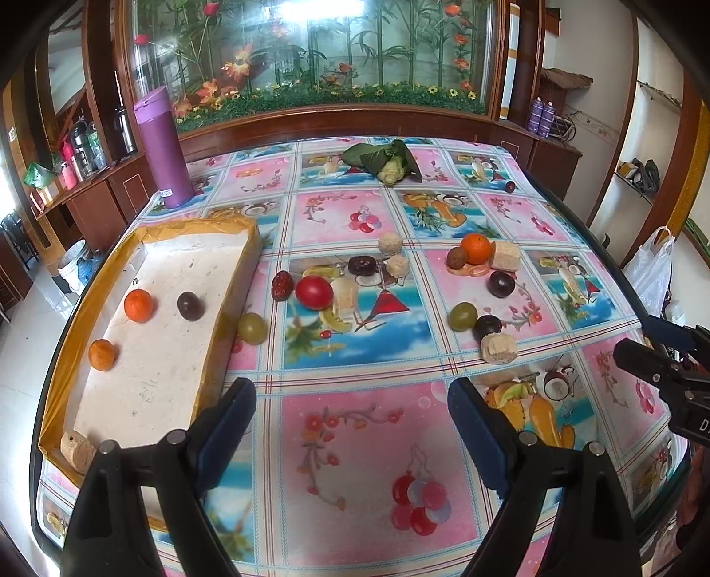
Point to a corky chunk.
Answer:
(78, 448)

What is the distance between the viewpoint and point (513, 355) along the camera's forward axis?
18.3 cm

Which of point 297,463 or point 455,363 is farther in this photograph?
point 455,363

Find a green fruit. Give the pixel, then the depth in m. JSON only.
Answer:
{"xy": [251, 328], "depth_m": 0.207}

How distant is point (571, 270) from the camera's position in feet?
0.906

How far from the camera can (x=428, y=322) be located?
9.06 inches

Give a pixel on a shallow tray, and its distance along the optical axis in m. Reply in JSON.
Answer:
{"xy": [240, 262], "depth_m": 0.221}

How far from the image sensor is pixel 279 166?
444 millimetres

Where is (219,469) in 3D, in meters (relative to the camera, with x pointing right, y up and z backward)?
(-0.042, -0.052, -0.068)

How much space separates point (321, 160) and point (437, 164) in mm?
216

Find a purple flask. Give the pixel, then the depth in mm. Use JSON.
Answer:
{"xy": [163, 148], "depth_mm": 309}

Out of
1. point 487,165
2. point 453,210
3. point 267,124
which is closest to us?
point 453,210

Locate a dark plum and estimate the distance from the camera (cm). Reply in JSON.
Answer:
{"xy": [191, 304], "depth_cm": 22.1}

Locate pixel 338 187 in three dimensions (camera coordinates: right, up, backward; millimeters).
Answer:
(-18, 181, -388)

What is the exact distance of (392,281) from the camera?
0.260 m

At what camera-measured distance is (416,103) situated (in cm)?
100.6

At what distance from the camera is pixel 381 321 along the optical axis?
0.231 m

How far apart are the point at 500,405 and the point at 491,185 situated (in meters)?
0.407

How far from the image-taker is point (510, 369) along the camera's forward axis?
197 millimetres

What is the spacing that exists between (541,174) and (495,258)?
1.369 meters

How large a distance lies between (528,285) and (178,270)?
1.320 ft

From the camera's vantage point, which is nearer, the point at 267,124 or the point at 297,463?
the point at 297,463

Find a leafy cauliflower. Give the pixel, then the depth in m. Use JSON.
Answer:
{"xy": [391, 166], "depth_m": 0.369}
